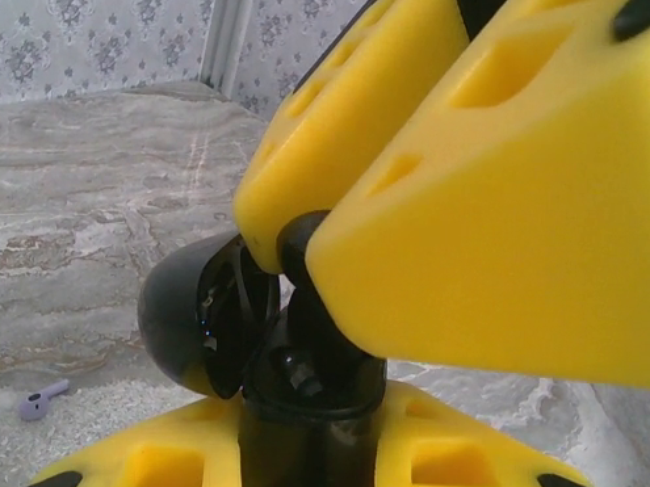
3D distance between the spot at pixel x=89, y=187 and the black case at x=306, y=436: 47 cm
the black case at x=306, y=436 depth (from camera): 6 cm
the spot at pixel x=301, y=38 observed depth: 74 cm
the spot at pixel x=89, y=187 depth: 47 cm
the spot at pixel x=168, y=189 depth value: 51 cm
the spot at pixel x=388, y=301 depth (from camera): 6 cm
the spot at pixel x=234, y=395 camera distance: 7 cm
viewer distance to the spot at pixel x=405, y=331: 6 cm
